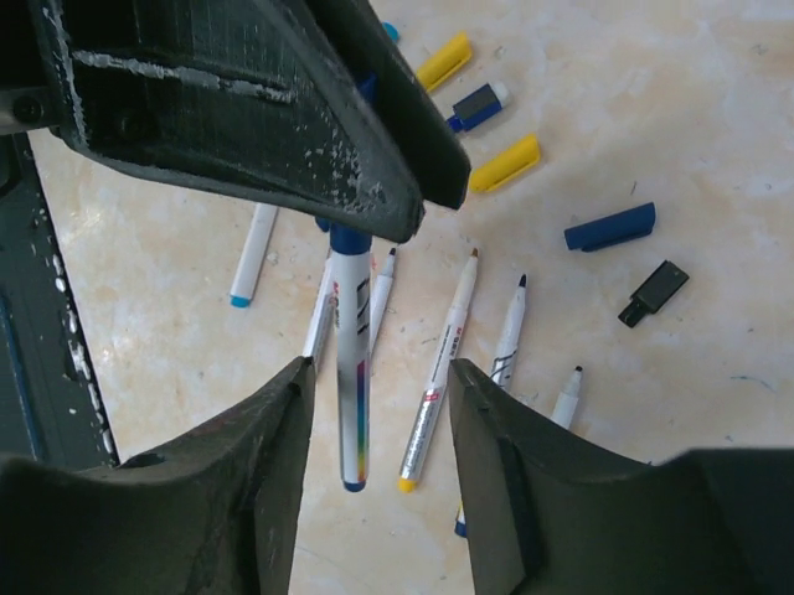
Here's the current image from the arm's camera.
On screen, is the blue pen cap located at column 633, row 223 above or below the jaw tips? Above
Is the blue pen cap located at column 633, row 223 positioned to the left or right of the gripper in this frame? Right
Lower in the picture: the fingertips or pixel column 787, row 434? Pixel column 787, row 434
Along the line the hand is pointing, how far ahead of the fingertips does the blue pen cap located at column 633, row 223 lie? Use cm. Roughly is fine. 9 centimeters
